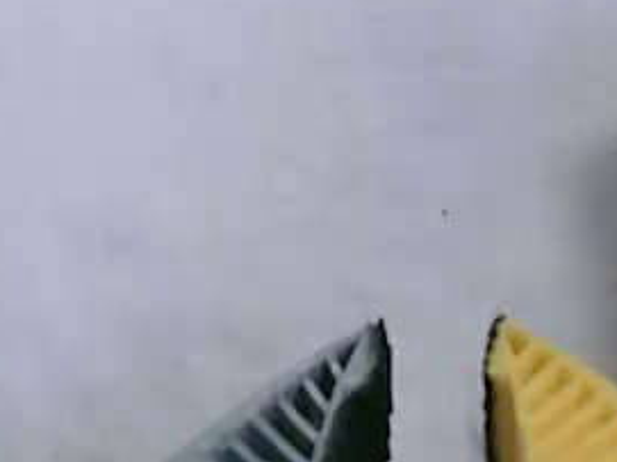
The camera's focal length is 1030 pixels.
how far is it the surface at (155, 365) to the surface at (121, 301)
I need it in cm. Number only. 1.6
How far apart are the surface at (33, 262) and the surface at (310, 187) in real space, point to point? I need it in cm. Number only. 5.8
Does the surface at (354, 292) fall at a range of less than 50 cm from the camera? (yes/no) Yes
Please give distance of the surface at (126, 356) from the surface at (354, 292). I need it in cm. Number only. 4.5
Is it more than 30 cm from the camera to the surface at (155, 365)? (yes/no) No
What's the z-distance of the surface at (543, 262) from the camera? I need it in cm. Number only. 20.4
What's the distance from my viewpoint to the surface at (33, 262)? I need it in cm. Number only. 22.1
